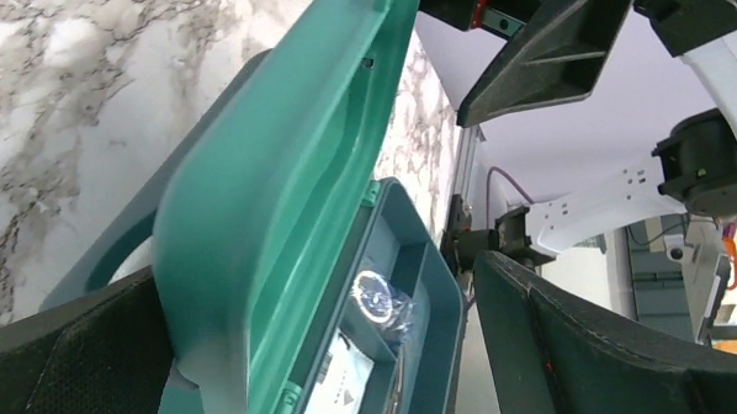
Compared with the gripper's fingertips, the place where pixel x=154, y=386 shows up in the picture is lower.
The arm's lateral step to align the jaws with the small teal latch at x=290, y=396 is 0.023 m left.
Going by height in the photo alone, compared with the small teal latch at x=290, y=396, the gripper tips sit higher.
